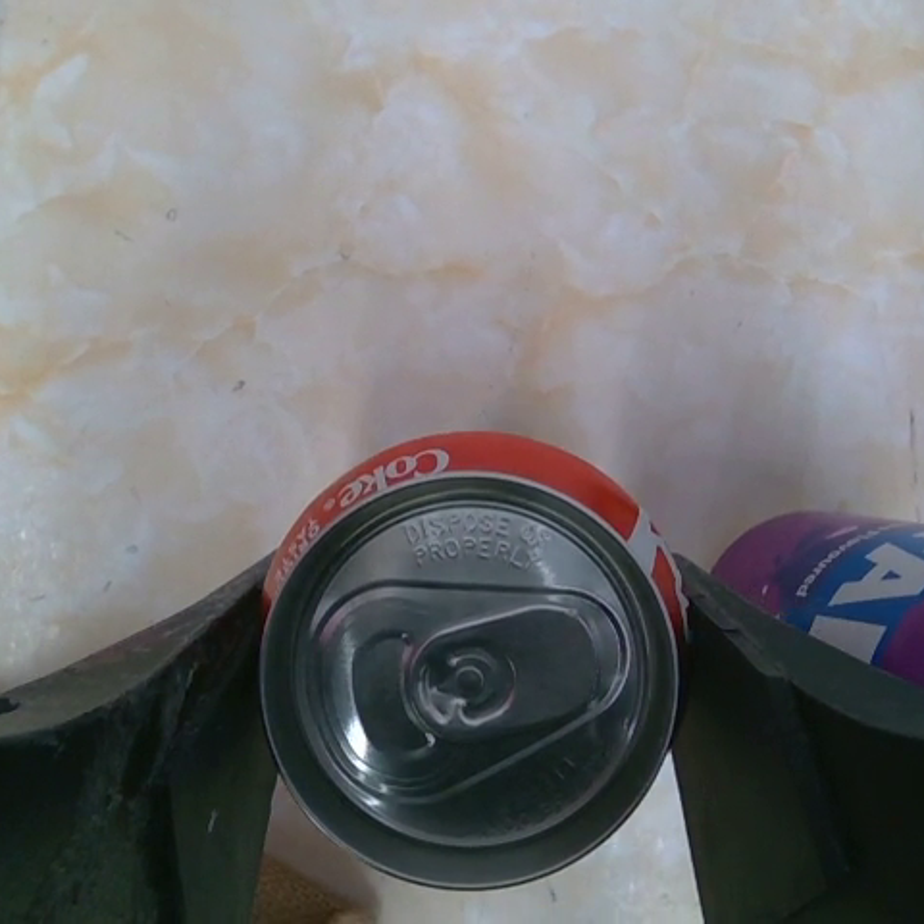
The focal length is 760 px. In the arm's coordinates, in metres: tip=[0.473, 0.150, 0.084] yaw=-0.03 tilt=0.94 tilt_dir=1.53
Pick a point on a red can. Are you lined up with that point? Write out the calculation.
Red can: pixel (470, 655)
Where the gripper would land if lowered straight down: (483, 570)
Offset right in the image ~ -0.002 m
Offset up in the image ~ -0.007 m
Image right, in the arm's axes = (cos(yaw), sin(yaw)) = (cos(-0.03), sin(-0.03)) = (1.000, -0.030)
Image up, in the arm's axes = (-sin(yaw), cos(yaw)) = (0.030, 1.000)
Move = offset right * image right + offset up * image up = -0.002 * (1.000, -0.030) + (-0.007) * (0.030, 1.000) = (-0.002, -0.007) m
Target = tip + move = (0.473, 0.150) + (-0.002, -0.007) = (0.471, 0.143) m
Length of the move = sqrt((-0.002)**2 + (-0.007)**2) = 0.007 m
Lined up (within 0.02 m)? 0.007 < 0.02, so yes
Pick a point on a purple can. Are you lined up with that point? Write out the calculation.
Purple can: pixel (907, 601)
Where the gripper would land if lowered straight down: (483, 570)
Offset right in the image ~ 0.069 m
Offset up in the image ~ -0.002 m
Image right, in the arm's axes = (cos(yaw), sin(yaw)) = (cos(-0.03), sin(-0.03)) = (1.000, -0.030)
Image up, in the arm's axes = (-sin(yaw), cos(yaw)) = (0.030, 1.000)
Move = offset right * image right + offset up * image up = 0.069 * (1.000, -0.030) + (-0.002) * (0.030, 1.000) = (0.069, -0.004) m
Target = tip + move = (0.473, 0.150) + (0.069, -0.004) = (0.542, 0.146) m
Length of the move = sqrt(0.069**2 + (-0.004)**2) = 0.069 m
Lined up (within 0.02 m)? 0.069 >= 0.02, so no
